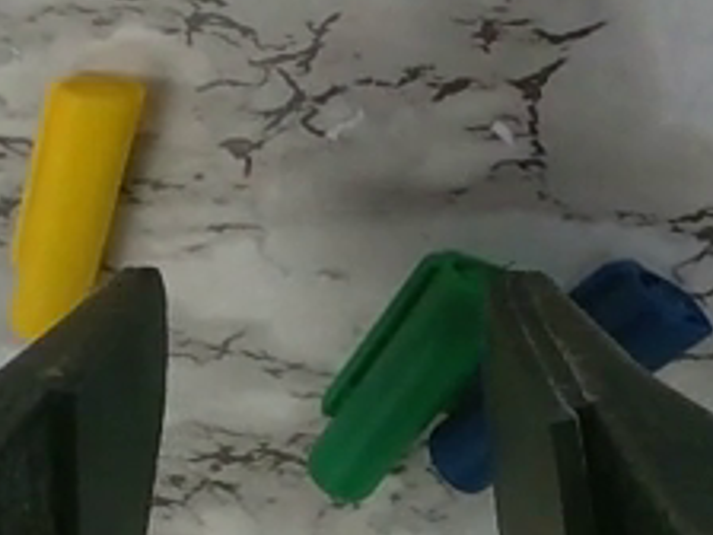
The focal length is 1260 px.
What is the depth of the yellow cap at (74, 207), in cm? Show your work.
True size ≈ 1.3 cm
Edge pixels: (24, 193), (110, 217)
Apparent size = √((110 - 24)² + (217 - 193)²) = 89 px
Depth = focal length × true size / apparent size = 1260 × 1.3 / 89 = 18.4 cm
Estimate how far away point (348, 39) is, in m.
0.165
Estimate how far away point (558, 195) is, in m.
0.165
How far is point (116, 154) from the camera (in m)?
0.170
